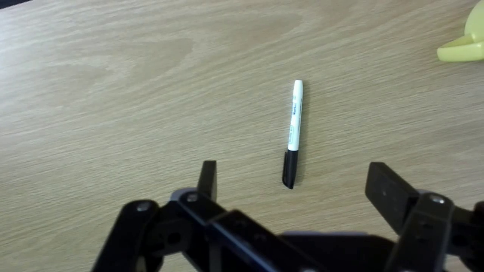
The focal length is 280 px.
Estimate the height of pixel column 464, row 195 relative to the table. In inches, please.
roughly 0.0 in
